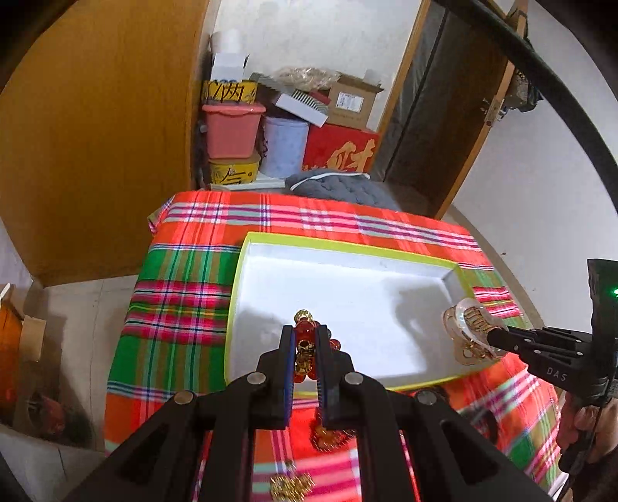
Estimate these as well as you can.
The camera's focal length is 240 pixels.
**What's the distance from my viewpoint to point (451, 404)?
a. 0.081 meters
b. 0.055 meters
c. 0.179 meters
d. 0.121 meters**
c.

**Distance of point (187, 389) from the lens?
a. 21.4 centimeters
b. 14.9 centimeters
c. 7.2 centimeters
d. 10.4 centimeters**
b.

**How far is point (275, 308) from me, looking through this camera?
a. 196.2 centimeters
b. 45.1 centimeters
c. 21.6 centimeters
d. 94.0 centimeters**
c.

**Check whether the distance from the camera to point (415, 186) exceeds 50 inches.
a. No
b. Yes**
b.

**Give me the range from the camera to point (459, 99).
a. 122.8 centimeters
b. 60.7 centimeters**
a.

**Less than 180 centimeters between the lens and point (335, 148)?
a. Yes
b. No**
a.

